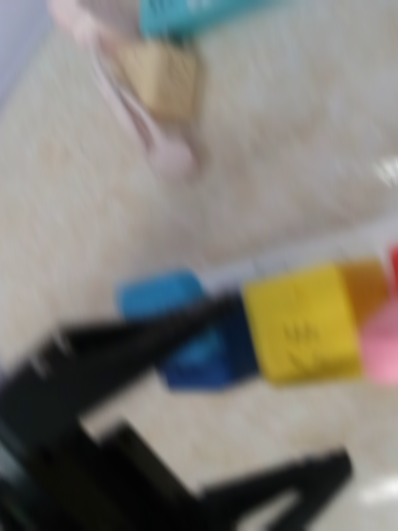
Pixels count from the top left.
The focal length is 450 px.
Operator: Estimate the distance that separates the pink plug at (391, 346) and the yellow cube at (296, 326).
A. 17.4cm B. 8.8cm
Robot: B
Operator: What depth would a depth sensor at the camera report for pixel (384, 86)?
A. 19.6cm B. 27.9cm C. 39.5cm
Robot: B
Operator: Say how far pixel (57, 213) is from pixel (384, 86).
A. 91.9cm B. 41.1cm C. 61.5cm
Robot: B
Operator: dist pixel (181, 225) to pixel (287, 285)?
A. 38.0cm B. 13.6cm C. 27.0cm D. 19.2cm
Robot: D
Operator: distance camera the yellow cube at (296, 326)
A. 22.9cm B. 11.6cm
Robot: A
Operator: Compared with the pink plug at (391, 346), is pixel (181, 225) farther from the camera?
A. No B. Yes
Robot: B
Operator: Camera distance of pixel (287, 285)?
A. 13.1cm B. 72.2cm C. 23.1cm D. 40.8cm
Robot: C
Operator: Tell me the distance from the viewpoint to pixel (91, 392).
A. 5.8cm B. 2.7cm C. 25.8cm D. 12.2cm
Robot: D
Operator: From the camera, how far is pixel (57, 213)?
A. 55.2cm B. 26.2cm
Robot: A
